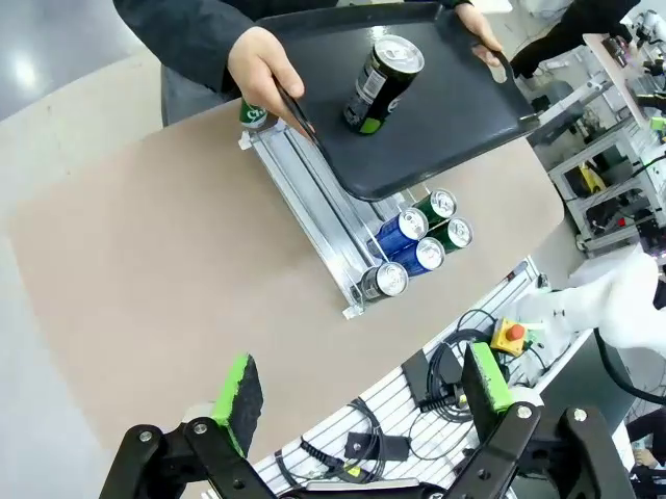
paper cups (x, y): No paper cups in view
depth at the can near (383, 81): 37 centimeters
the tray near (458, 114) observed depth: 51 centimeters
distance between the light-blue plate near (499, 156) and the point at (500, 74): Not in frame
